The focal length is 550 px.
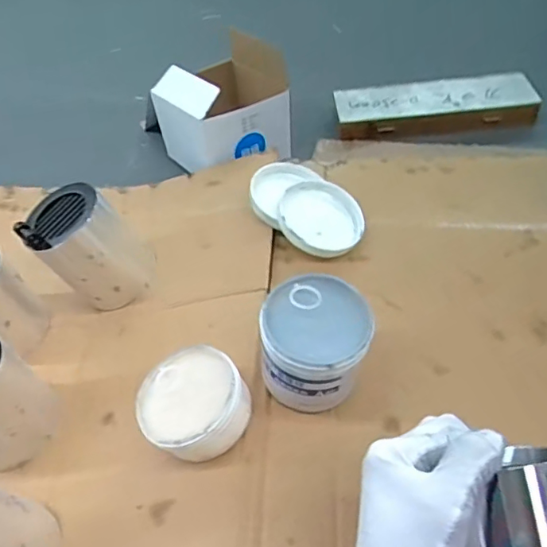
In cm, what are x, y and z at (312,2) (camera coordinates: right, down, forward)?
(8.7, -61.0, 123.7)

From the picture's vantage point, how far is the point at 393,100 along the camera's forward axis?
785 mm

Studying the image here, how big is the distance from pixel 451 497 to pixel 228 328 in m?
0.275

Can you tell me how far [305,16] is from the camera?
1258mm

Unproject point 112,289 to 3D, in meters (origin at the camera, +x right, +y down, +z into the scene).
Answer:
(-0.169, 0.016, 0.577)

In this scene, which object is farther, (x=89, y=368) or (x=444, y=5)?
(x=444, y=5)

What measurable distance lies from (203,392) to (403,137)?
509 mm

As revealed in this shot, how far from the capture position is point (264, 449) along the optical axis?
1.416ft

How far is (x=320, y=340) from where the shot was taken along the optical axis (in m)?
0.402

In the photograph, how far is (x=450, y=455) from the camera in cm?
29.6

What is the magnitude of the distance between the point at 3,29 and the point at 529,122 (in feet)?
4.567

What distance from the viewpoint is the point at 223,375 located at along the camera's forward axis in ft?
1.411

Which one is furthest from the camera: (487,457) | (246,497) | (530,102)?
(530,102)

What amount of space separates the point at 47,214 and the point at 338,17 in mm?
897

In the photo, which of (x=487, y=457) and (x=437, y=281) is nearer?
(x=487, y=457)

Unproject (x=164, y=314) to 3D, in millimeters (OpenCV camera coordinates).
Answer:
(-111, 42, 558)

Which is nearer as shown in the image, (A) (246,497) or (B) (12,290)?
(A) (246,497)

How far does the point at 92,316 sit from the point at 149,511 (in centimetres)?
25.2

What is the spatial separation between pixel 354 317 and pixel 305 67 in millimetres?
1031

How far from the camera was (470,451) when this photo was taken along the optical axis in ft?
0.958

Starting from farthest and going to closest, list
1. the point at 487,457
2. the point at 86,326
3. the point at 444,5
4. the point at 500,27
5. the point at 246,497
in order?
the point at 444,5, the point at 500,27, the point at 86,326, the point at 246,497, the point at 487,457

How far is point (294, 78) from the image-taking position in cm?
133.0

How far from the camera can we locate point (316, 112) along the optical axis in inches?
52.05
